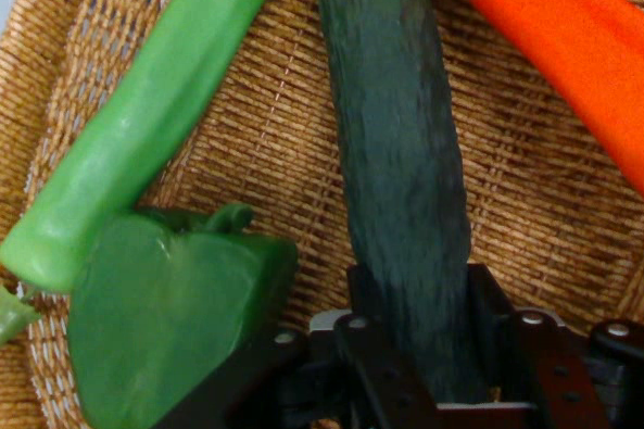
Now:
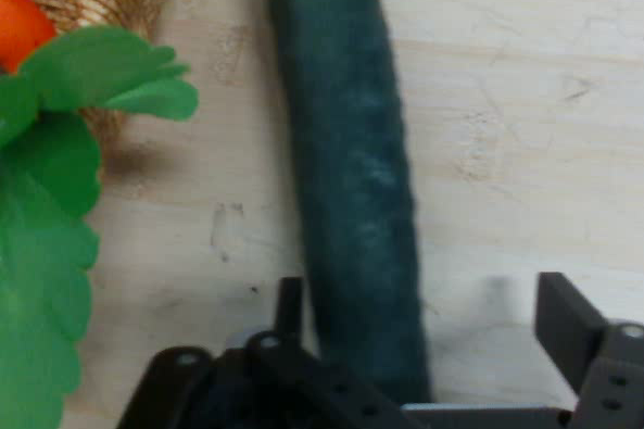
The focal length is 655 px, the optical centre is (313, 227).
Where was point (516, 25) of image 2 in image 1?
out of view
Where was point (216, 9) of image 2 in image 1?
out of view
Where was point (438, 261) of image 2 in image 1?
out of view
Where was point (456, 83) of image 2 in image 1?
out of view
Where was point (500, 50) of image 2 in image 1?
out of view
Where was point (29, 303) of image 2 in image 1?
out of view
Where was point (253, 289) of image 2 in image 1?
out of view
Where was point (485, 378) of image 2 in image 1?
out of view
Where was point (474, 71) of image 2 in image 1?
out of view
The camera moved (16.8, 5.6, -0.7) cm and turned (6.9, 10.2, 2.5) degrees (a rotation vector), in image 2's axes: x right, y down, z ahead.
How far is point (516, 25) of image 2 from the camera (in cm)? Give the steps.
Match in image 1: out of view, so can't triangulate
Depth by eye ≈ 23.4 cm
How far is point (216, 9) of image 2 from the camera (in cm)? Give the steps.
Match in image 1: out of view, so can't triangulate
Depth by eye ≈ 24.9 cm
